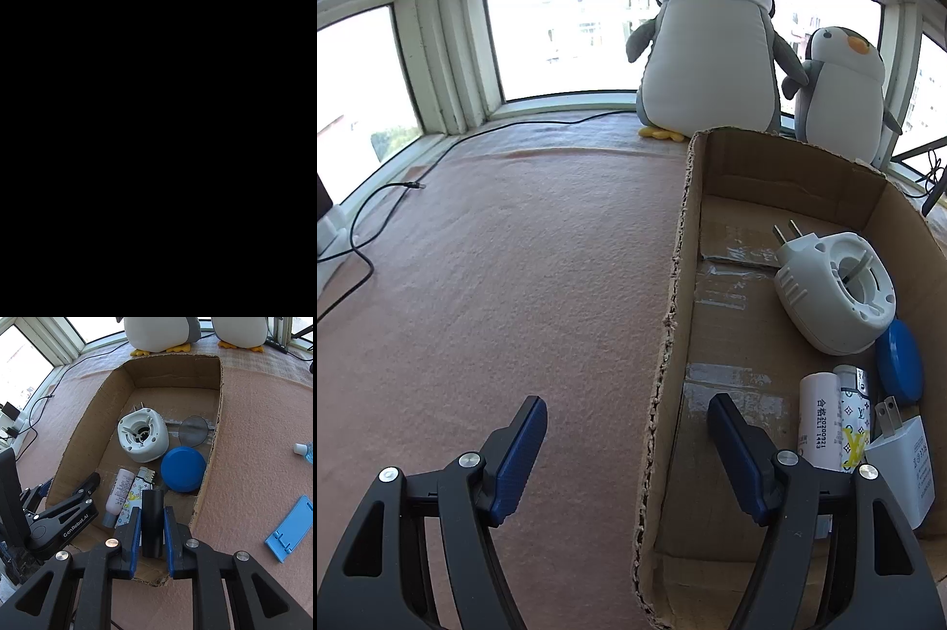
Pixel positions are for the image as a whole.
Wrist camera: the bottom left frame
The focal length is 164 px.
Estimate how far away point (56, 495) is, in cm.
18.2
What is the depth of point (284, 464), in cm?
15.1
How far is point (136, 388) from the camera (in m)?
0.271
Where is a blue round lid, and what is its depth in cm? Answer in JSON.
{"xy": [183, 465], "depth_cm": 16.8}
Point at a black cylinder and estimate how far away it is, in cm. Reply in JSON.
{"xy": [152, 518], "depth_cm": 11.3}
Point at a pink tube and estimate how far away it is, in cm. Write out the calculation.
Position in the image: (119, 492)
Opposite edges: (105, 526), (128, 470)
Size in the image = √((128 - 105)² + (526 - 470)²) = 61 px
Actual size ≈ 7.0 cm
Distance from the camera = focal length · actual size / size in the image = 164 · 7.0 / 61 = 18.8 cm
